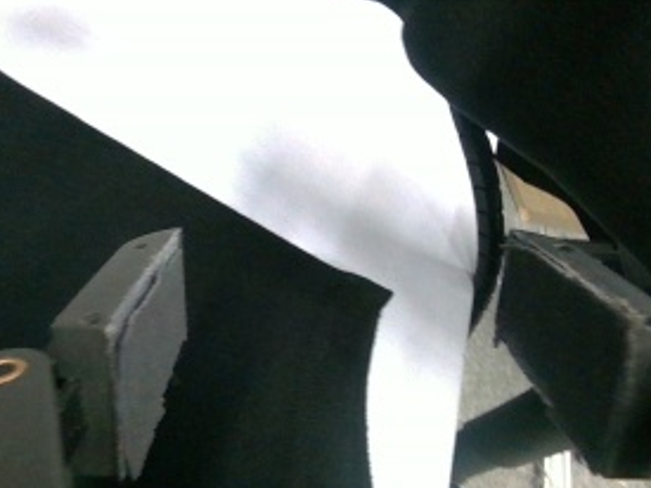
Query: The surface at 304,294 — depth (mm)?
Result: approx. 179mm
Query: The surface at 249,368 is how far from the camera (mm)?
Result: approx. 156mm
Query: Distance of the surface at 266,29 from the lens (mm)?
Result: approx. 237mm
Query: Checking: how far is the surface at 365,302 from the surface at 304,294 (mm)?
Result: approx. 27mm
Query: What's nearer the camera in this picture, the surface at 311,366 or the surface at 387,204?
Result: the surface at 311,366
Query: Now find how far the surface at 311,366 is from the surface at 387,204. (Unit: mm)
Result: approx. 89mm
